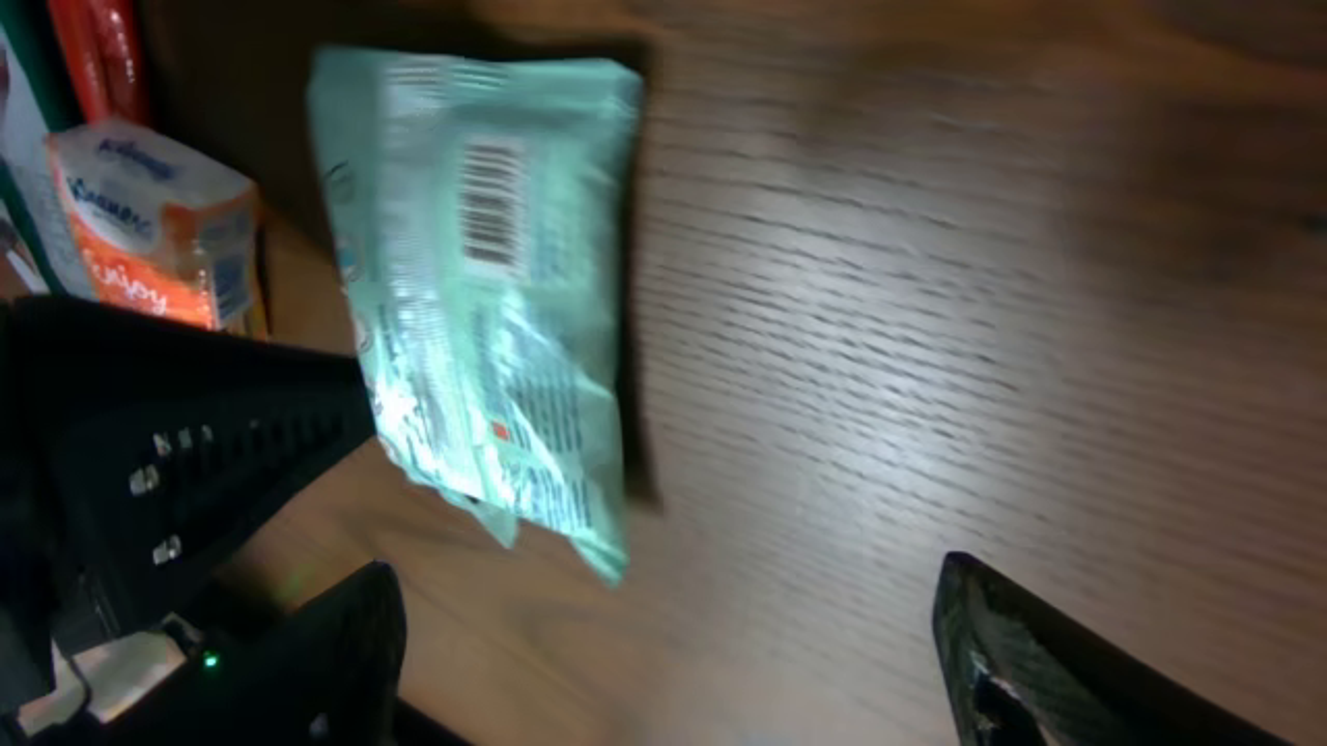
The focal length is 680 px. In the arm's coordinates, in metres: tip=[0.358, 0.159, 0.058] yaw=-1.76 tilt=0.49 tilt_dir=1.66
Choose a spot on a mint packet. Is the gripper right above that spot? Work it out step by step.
Mint packet: pixel (471, 152)
Going straight down, the gripper lands at: (805, 377)
Offset right in the image ≈ -0.074 m
Offset up in the image ≈ 0.044 m
Image right, in the arm's axes = (cos(yaw), sin(yaw)) = (cos(-1.76), sin(-1.76)) = (-0.188, -0.982)
Image up, in the arm's axes = (-sin(yaw), cos(yaw)) = (0.982, -0.188)
Move = offset right * image right + offset up * image up = -0.074 * (-0.188, -0.982) + 0.044 * (0.982, -0.188) = (0.057, 0.064) m
Goal = tip + move = (0.358, 0.159) + (0.057, 0.064) = (0.415, 0.223) m
Length of the move = sqrt(0.057^2 + 0.064^2) = 0.086 m
Lined up (within 0.02 m)? 0.086 >= 0.02, so no
